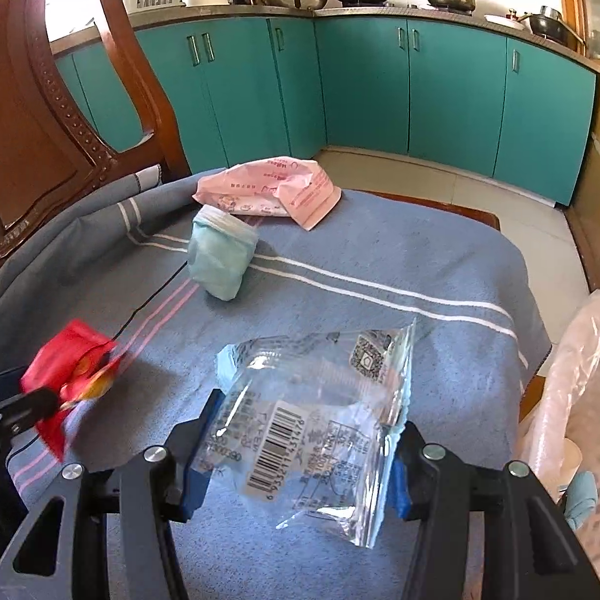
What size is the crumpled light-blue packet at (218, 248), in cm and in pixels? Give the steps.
Real span: about 5.6 cm
Opposite edges: (202, 287), (232, 216)
Apparent span = sqrt((232 - 202)^2 + (287 - 216)^2) = 77 px
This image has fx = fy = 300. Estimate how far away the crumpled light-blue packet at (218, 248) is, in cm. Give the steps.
Distance = focal length * real span / apparent span = 300 * 5.6 / 77 = 21.8 cm
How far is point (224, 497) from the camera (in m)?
0.129
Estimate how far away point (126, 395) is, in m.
0.176
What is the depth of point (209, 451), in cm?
8.8
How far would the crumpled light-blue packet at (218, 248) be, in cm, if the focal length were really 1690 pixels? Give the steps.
Distance = focal length * real span / apparent span = 1690 * 5.6 / 77 = 122.9 cm
